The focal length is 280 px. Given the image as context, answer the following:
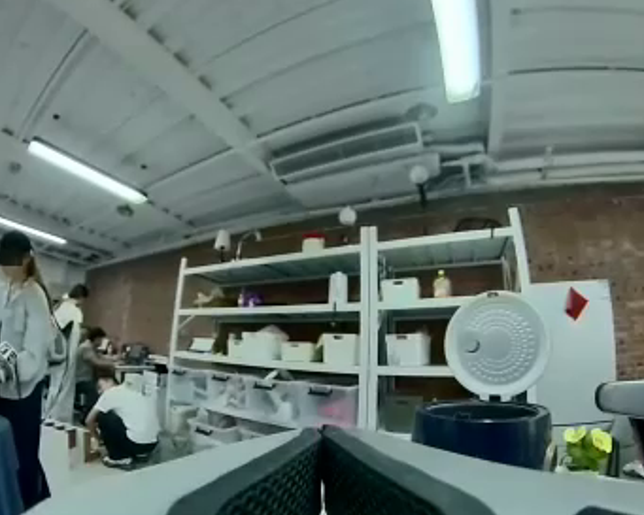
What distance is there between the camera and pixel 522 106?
1.824 meters

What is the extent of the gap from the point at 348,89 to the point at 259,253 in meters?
1.923

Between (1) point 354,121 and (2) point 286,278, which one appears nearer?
(1) point 354,121

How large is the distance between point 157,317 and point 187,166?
7.221 feet

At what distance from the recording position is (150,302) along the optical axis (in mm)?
3769

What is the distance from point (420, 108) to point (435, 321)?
1.546 m

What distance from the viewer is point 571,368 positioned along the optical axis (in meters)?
1.250

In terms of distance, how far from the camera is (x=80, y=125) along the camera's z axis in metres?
1.969

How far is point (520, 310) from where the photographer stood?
0.617m

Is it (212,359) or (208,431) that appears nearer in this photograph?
(208,431)

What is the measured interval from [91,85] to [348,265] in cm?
246.1

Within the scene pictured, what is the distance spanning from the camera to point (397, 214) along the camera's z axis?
8.711ft

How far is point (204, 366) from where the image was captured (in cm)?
253.3

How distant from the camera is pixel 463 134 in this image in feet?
7.277

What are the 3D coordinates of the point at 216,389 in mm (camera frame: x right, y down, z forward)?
(-867, 1076, 2096)

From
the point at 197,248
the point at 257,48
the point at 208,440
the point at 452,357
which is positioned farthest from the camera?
the point at 197,248

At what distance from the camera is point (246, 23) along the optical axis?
4.624 ft

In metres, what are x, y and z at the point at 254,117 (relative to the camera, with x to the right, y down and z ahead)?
(-0.534, -1.129, 2.163)

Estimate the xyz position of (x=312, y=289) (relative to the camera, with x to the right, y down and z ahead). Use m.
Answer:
(-0.089, 0.307, 2.713)

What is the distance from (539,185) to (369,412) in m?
2.357

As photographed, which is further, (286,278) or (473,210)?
(286,278)

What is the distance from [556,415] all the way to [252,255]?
3046 millimetres

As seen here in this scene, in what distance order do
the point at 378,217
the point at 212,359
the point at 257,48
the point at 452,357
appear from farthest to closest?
1. the point at 378,217
2. the point at 212,359
3. the point at 257,48
4. the point at 452,357
